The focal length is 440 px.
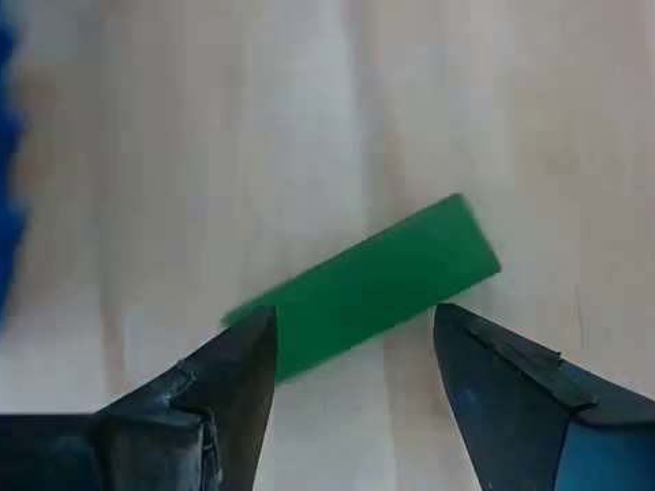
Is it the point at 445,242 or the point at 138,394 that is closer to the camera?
the point at 138,394

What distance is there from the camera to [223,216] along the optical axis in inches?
5.30

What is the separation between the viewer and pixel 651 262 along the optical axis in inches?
4.92

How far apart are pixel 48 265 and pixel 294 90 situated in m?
0.095

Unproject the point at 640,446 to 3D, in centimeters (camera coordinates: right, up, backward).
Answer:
(3.4, -2.2, -4.8)

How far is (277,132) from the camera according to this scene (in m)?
0.135

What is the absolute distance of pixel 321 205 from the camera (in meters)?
0.133

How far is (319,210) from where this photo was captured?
133 millimetres

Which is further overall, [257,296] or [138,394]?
[257,296]

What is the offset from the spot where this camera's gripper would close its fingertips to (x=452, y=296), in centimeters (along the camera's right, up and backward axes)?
(2.6, 0.6, -1.2)

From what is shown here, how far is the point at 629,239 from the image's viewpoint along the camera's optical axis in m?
0.126

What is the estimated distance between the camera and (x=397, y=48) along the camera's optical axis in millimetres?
133

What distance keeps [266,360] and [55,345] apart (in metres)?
0.087

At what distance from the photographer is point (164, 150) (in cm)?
13.7

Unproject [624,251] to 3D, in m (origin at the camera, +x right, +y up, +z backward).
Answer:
(0.084, -0.002, -0.126)

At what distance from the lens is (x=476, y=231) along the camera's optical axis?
12.3 cm

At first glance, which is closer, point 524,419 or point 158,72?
point 524,419

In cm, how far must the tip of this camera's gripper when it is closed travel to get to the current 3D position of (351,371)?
2.6

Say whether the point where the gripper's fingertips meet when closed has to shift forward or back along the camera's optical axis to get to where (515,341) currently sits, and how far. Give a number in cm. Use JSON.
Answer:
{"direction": "back", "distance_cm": 2.6}

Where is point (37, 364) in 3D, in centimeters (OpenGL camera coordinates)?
(-9.1, -3.8, -13.6)

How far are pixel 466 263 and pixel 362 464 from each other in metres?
0.065

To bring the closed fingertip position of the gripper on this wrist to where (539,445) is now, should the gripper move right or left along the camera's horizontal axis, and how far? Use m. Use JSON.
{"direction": "right", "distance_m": 0.023}

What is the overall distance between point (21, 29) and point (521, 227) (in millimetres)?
170

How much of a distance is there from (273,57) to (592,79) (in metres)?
0.094
